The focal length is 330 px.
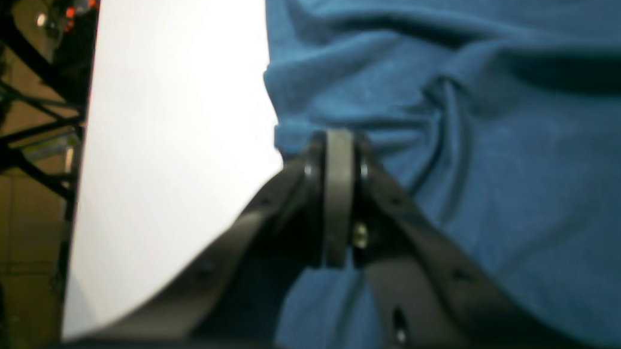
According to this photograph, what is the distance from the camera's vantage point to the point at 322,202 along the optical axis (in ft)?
0.320

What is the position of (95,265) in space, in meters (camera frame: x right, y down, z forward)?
(-0.196, 0.083, 0.311)

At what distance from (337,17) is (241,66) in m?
0.083

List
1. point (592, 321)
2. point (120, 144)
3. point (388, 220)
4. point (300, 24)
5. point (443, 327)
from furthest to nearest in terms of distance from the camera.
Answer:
point (120, 144) → point (300, 24) → point (592, 321) → point (388, 220) → point (443, 327)

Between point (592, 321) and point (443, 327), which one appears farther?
point (592, 321)

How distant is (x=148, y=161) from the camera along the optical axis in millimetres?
291

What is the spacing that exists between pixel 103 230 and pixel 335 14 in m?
0.278

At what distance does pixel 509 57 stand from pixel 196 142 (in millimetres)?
220

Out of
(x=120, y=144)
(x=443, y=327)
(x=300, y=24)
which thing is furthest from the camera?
(x=120, y=144)

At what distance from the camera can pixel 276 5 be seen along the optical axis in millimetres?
238

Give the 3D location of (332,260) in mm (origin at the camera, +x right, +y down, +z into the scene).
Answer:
(7, 27, 102)

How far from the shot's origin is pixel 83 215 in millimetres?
333

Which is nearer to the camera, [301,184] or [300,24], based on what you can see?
[301,184]

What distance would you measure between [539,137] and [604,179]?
0.102 feet

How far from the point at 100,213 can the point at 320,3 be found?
0.274m

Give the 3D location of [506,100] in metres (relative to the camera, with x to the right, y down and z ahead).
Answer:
(0.096, -0.036, 0.152)

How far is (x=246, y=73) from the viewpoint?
244 mm

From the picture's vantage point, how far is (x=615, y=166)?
0.131m

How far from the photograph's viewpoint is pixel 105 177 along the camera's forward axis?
323 millimetres

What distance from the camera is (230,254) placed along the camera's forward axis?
6.7 centimetres

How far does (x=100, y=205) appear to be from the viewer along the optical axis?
1.053 ft

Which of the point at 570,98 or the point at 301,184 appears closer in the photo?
the point at 301,184

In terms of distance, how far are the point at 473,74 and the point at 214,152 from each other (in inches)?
7.21
